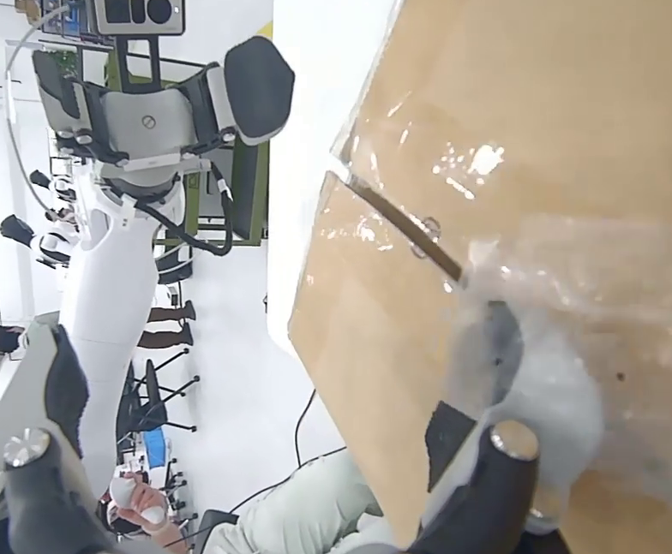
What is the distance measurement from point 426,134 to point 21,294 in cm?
679.0

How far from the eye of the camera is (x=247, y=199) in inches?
74.93

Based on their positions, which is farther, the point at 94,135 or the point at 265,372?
the point at 265,372

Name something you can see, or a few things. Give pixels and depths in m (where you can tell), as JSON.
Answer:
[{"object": "dark slit", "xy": [405, 230], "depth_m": 0.161}, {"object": "clear tape", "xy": [595, 271]}]

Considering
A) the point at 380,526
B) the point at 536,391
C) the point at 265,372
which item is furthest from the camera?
the point at 265,372

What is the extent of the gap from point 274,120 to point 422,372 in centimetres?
17.2

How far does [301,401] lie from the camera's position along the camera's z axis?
188.6cm

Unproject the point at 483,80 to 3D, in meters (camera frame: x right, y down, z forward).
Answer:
(0.043, -0.058, 0.130)

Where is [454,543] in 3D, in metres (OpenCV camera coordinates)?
(0.018, 0.041, 0.062)

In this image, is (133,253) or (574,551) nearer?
(574,551)

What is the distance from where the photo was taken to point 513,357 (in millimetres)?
89

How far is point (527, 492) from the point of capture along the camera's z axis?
0.225 ft

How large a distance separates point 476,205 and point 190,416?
12.633ft

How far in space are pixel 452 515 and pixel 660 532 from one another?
0.068 m

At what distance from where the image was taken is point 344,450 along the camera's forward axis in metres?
0.847

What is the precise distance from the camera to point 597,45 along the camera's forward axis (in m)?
0.104

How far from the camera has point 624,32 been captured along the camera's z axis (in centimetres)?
9.9

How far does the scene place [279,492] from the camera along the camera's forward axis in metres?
0.861
